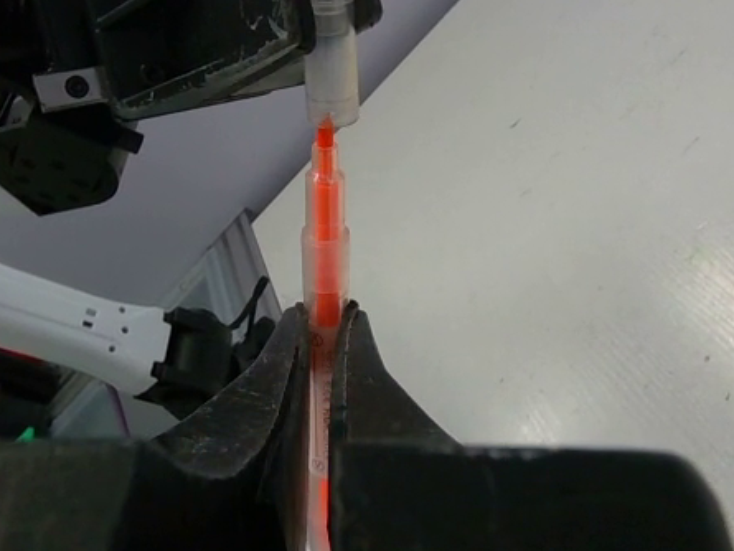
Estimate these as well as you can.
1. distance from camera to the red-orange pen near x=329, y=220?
132 millimetres
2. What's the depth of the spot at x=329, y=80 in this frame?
114 millimetres
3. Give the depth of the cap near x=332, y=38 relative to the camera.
110 millimetres
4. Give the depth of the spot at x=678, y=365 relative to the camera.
412 millimetres
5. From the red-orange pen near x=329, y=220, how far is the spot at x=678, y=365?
353 millimetres
